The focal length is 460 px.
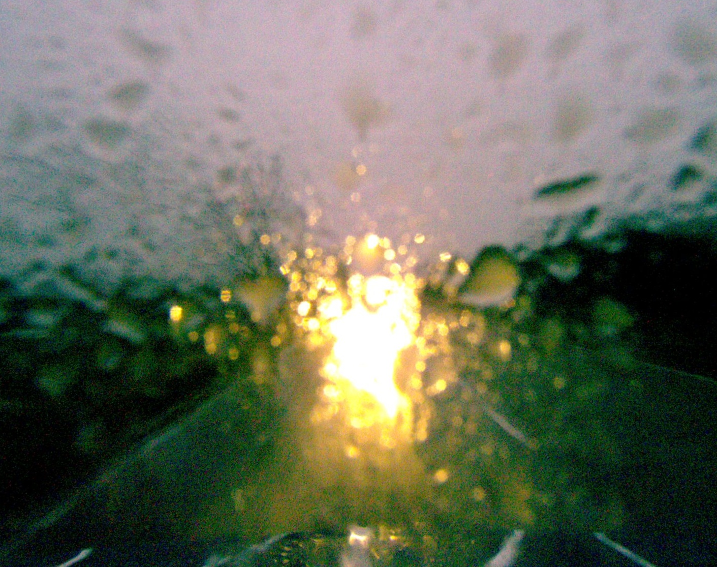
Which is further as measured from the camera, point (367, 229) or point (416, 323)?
point (416, 323)

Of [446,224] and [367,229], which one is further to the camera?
[367,229]

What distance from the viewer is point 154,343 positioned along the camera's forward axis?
46.6 feet

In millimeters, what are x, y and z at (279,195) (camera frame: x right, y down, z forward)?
(-4578, -5097, 27144)

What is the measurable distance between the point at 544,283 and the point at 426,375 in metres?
20.5

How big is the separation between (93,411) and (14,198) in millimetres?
8014

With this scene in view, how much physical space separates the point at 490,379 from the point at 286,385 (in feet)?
12.6

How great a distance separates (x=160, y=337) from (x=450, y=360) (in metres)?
9.32

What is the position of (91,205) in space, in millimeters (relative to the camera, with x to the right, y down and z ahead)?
(-8756, -2526, 15357)

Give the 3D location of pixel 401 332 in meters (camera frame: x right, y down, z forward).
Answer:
(1.87, 2.13, 19.92)

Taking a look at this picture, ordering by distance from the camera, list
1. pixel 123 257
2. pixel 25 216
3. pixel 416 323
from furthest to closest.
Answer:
pixel 416 323
pixel 123 257
pixel 25 216

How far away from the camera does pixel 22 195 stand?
1331 centimetres

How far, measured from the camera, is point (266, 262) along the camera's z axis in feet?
84.7

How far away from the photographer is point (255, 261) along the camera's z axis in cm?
2638

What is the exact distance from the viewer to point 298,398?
24.6 feet

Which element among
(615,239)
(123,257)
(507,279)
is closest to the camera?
(123,257)

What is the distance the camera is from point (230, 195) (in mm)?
23298

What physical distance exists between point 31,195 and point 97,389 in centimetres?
580

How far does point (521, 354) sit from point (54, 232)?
13908 mm

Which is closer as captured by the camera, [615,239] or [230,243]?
[615,239]

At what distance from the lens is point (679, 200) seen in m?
16.6

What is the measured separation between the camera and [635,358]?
1074 cm

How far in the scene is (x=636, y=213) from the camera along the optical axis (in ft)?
60.3
